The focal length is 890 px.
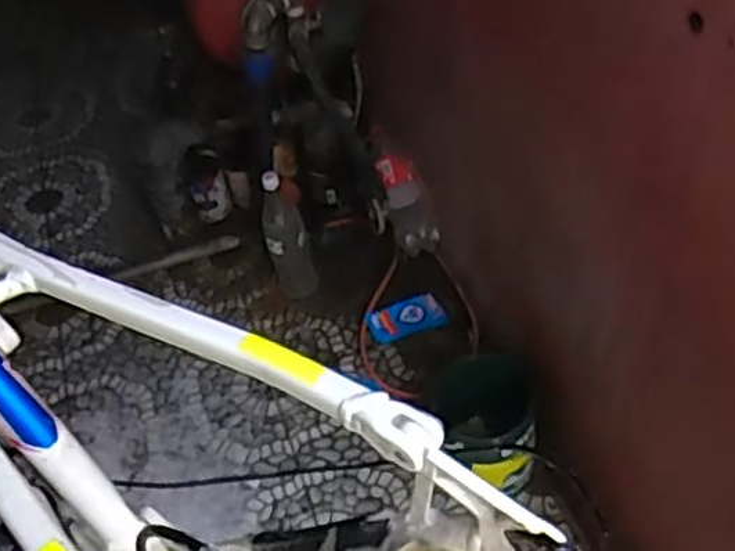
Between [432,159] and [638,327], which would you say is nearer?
[638,327]

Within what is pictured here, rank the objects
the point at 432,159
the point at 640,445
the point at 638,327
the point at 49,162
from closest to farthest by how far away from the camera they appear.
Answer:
the point at 638,327 < the point at 640,445 < the point at 432,159 < the point at 49,162

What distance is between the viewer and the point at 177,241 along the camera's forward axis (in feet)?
6.404

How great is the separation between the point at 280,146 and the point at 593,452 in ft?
3.431

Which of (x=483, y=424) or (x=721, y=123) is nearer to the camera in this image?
(x=721, y=123)

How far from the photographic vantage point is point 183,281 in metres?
1.931

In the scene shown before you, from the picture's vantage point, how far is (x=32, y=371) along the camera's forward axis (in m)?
1.808

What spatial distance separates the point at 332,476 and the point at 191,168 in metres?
0.790

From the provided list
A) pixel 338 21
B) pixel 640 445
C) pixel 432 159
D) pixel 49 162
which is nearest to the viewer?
pixel 640 445

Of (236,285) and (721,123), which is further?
(236,285)

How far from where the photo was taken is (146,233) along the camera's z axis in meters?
1.962

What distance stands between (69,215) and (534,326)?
1205mm

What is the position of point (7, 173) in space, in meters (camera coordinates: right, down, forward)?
(-0.872, -0.247, 2.183)

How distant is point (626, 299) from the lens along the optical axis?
1.030 m

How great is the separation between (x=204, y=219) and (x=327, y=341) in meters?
0.435

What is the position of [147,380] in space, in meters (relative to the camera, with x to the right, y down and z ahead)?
(-0.434, 0.206, 1.771)

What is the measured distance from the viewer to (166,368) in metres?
1.783

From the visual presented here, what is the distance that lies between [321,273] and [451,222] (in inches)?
14.16

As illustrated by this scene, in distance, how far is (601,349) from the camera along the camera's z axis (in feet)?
3.801

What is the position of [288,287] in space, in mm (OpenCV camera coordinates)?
(-164, 25, 1857)

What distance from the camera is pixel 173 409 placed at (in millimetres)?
1720

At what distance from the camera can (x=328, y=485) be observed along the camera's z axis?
1.554 m

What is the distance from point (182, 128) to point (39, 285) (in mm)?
1324
